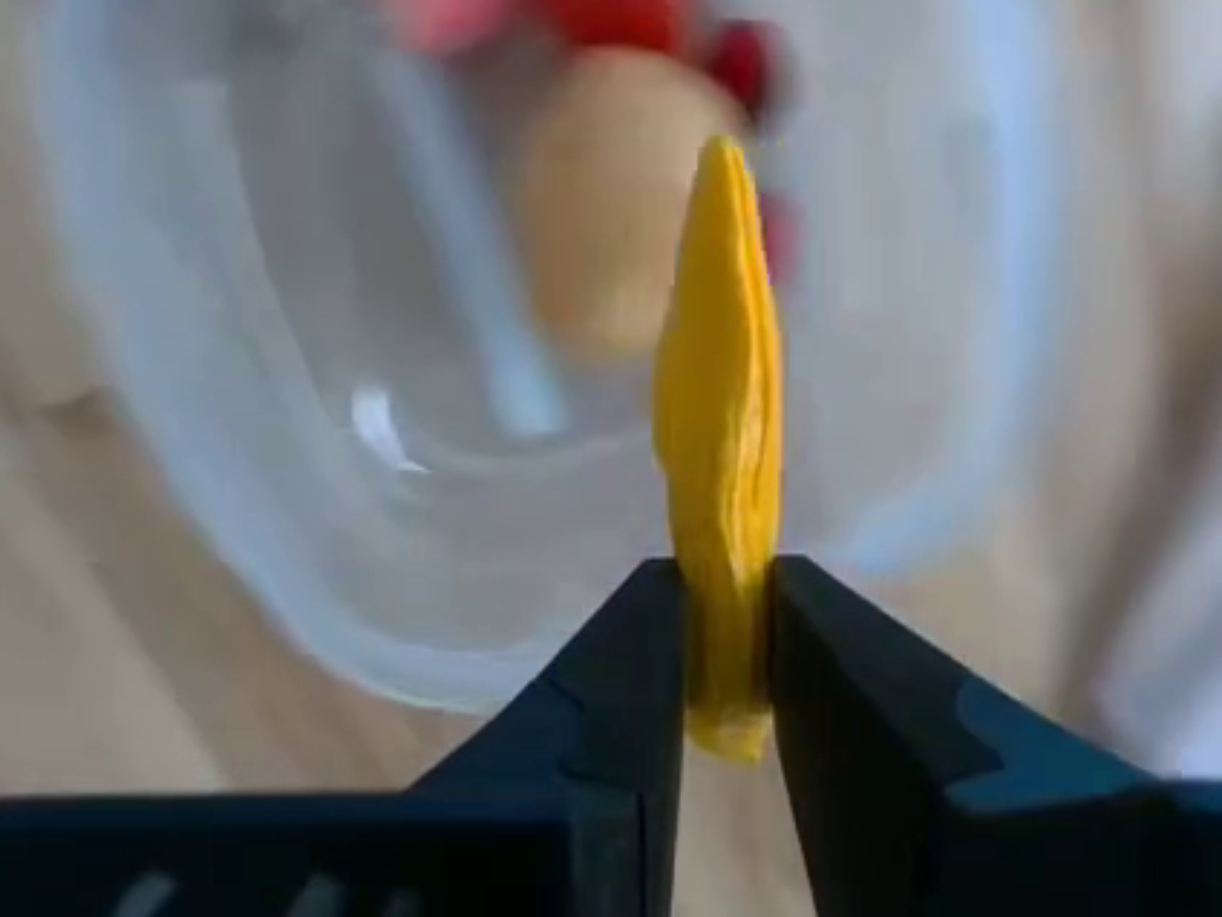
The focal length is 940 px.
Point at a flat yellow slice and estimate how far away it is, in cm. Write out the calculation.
Location: (719, 390)
Endpoints: (717, 136), (717, 756)
Apparent size = 756 - 136 = 620 px
True size ≈ 7.1 cm
Depth = focal length × true size / apparent size = 940 × 7.1 / 620 = 10.8 cm
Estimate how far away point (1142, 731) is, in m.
0.320
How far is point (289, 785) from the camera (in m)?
0.261
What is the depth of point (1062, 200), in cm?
25.8
